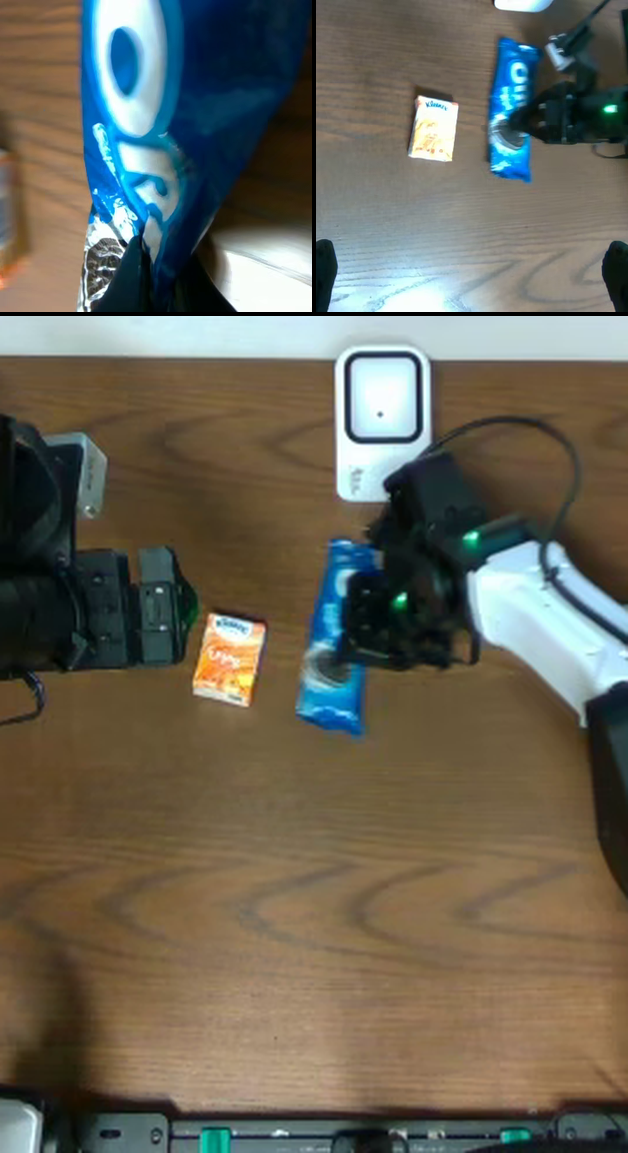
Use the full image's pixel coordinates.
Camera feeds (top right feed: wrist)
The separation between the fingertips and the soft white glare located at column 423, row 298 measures 296mm.
